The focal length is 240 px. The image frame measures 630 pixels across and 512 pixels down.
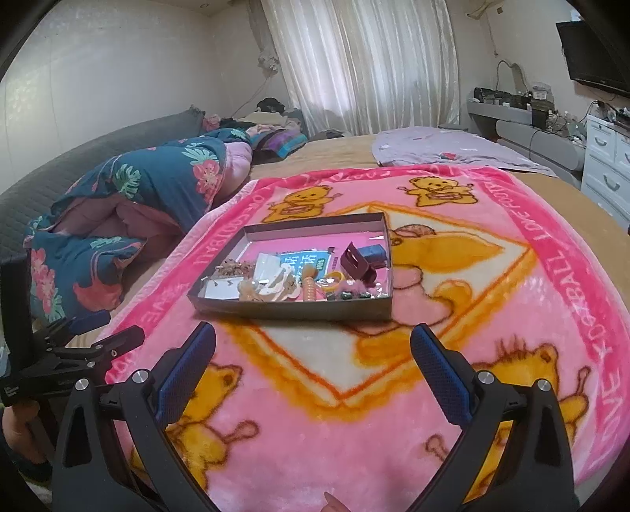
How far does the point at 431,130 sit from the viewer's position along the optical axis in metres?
1.362

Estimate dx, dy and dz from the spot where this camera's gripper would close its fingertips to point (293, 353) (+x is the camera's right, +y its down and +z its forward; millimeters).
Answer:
(-23, 74, 137)

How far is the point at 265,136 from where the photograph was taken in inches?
54.02

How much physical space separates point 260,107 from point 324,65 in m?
0.889

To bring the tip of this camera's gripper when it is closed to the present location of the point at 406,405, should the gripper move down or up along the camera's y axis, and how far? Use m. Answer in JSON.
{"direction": "down", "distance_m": 0.099}

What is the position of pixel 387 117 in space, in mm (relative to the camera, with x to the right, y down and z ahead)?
(844, -1588, 2286)

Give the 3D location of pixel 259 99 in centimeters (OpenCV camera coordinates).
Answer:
(-63.7, -190.2, 239.4)

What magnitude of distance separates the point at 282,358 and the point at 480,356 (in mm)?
223

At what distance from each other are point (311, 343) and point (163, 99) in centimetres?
236.7

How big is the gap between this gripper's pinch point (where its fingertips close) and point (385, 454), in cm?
14.5

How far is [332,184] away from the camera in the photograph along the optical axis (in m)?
0.724

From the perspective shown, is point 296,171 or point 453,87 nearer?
point 296,171

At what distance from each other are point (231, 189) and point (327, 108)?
2164mm

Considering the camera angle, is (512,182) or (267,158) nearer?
(512,182)

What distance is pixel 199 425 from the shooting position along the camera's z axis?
0.632 ft

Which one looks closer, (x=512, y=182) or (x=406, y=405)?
(x=406, y=405)

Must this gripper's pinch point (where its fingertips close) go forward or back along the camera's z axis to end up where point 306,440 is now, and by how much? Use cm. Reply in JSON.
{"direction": "forward", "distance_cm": 4.3}

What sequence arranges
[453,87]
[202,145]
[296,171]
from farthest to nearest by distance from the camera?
[453,87] > [296,171] > [202,145]

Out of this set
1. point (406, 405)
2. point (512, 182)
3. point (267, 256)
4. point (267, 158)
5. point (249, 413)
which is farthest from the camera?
point (267, 158)

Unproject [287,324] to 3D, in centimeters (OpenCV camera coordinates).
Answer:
(-3.3, 8.6, 30.8)

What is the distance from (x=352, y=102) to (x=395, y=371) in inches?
110.09

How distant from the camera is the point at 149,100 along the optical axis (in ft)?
4.445

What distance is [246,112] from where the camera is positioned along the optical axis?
2.417 metres

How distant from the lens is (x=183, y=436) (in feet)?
0.599

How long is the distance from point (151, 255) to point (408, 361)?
73.0 centimetres

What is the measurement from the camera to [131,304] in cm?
41.3

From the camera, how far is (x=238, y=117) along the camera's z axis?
2.394m
